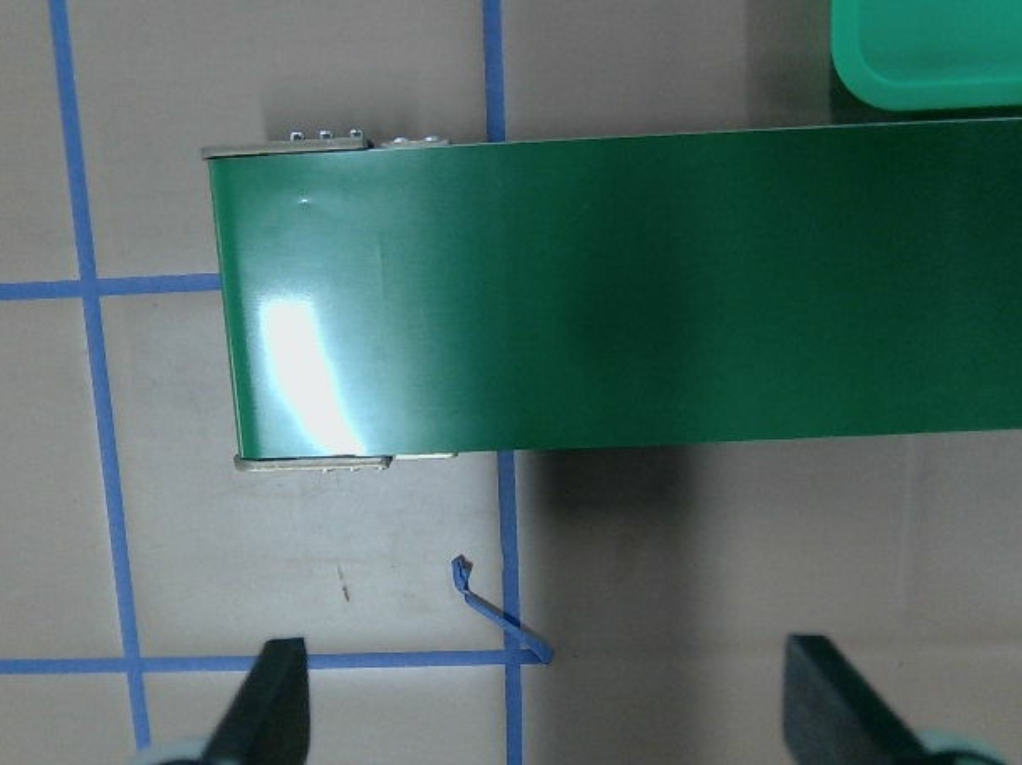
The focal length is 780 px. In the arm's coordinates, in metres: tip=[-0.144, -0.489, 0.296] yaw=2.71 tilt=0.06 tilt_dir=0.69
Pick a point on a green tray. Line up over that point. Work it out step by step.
Green tray: pixel (927, 31)
Spot straight below the gripper: (526, 408)
Offset right in the picture ≈ 0.219 m
Offset up in the picture ≈ 0.194 m
Picture right, in the arm's axes = (cos(yaw), sin(yaw)) = (cos(2.71), sin(2.71)) = (-0.908, 0.418)
Picture up, in the arm's axes = (-sin(yaw), cos(yaw)) = (-0.418, -0.908)
Move = offset right * picture right + offset up * picture up = 0.219 * (-0.908, 0.418) + 0.194 * (-0.418, -0.908) = (-0.280, -0.085) m
Goal = tip + move = (-0.144, -0.489) + (-0.280, -0.085) = (-0.424, -0.574) m
Distance to move = sqrt((-0.280)^2 + (-0.085)^2) = 0.293 m
Lined up before moving (within 0.02 m)? 0.293 >= 0.02, so no
